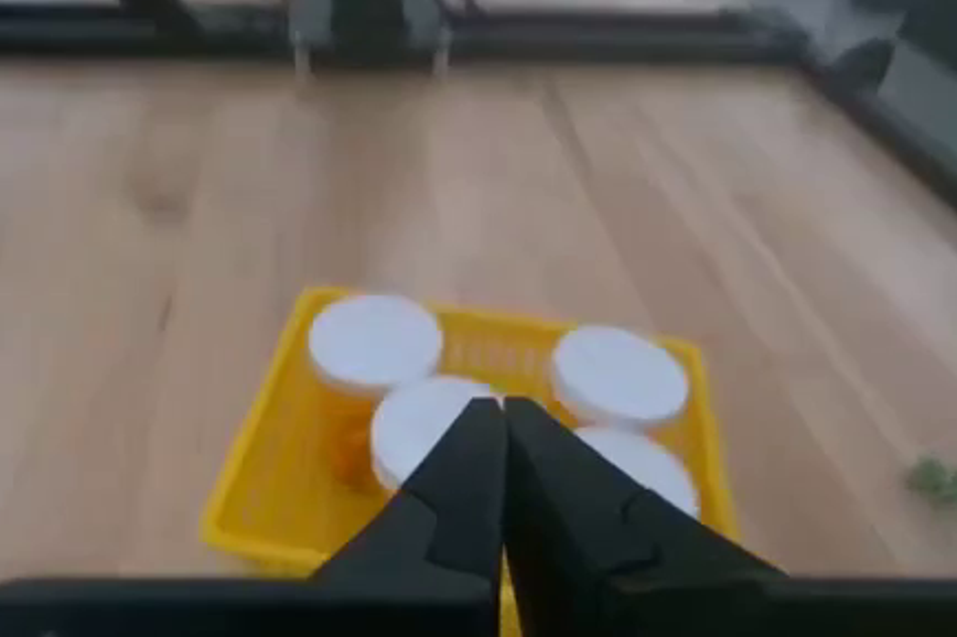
the white cap at pixel column 375, row 333 est. width: 4.4 centimeters
the white cap at pixel column 375, row 333 camera range: 24.6 centimeters
